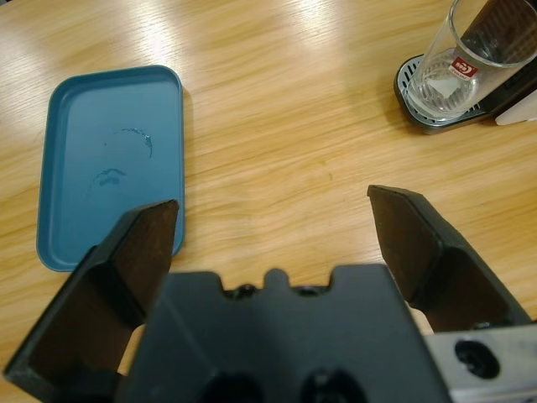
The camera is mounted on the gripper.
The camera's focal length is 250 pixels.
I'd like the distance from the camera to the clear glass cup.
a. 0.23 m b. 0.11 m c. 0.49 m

a

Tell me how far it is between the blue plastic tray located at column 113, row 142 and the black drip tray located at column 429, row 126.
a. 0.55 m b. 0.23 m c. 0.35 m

c

